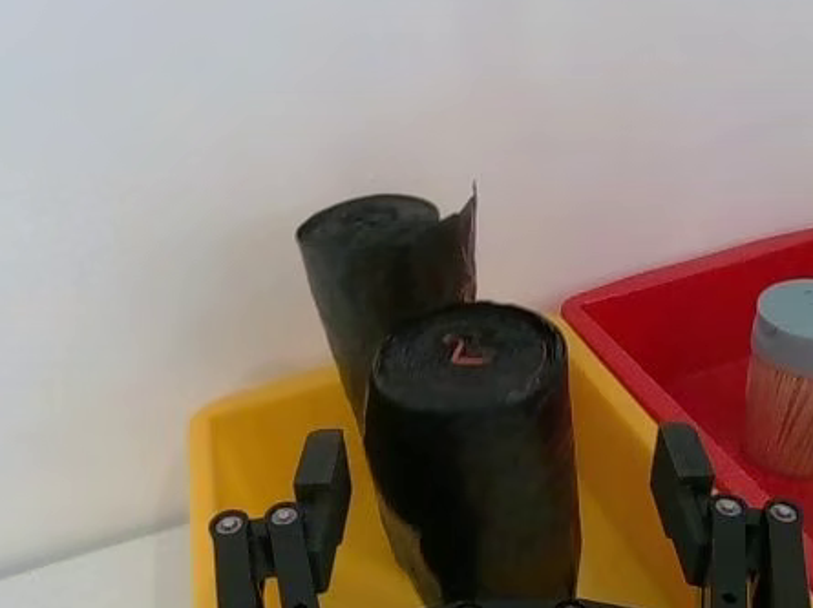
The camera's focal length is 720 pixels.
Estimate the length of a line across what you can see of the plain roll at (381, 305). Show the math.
Actual size ≈ 5.6 cm
Edge pixels: (322, 325), (474, 274)
Size in the image = √((474 - 322)² + (325 - 274)²) = 160 px
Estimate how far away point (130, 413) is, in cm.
34.1
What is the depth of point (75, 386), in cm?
32.5
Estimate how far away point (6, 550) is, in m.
0.357
